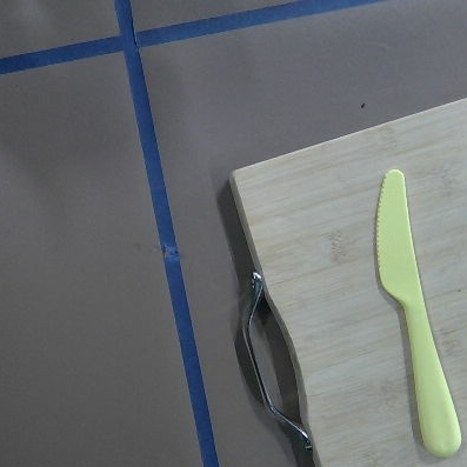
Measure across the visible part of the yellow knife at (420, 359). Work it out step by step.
True span ≈ 16.9 cm
Opposite edges: (382, 184), (442, 456)
Span in the image = sqrt((442 - 382)^2 + (456 - 184)^2) = 279 px
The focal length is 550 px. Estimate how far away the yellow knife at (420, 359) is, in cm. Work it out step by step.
Depth = focal length * true span / span in the image = 550 * 16.9 / 279 = 33.3 cm
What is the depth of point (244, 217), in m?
0.34
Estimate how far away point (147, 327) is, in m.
0.35
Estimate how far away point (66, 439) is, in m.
0.35
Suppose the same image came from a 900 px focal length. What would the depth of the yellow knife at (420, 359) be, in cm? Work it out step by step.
Depth = focal length * true span / span in the image = 900 * 16.9 / 279 = 54.5 cm
